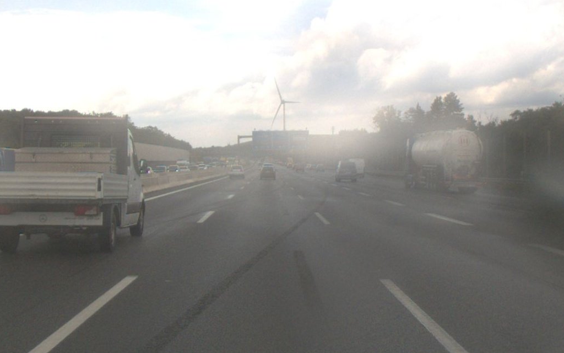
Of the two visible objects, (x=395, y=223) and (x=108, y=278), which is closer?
(x=108, y=278)

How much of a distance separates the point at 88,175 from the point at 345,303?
616cm

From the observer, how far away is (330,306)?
394 inches

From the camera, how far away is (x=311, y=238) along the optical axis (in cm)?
1885

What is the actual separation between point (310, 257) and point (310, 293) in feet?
12.9

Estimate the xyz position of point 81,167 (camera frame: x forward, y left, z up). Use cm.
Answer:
(1464, 329, 13)

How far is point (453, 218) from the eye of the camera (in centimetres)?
2707

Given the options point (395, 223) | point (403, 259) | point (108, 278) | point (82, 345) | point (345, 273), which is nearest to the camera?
point (82, 345)

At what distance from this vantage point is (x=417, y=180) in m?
63.1

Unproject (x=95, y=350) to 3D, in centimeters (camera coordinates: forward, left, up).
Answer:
(749, 157, -139)

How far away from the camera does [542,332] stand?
8.30 metres

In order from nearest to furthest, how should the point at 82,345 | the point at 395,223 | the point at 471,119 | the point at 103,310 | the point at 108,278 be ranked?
1. the point at 82,345
2. the point at 103,310
3. the point at 108,278
4. the point at 395,223
5. the point at 471,119

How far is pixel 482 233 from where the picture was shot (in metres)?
20.7

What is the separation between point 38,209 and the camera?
12.7 m

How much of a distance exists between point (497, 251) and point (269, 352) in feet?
33.2

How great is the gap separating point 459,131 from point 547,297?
42946 mm

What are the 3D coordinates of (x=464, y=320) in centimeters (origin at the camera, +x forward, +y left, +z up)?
(899, -185, -139)

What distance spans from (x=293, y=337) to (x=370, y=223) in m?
16.4

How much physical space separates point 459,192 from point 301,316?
1781 inches

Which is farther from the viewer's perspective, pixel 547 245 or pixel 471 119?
pixel 471 119

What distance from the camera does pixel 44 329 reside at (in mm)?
8503

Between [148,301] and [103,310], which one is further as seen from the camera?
[148,301]

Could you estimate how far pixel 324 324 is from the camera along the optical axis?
8831mm
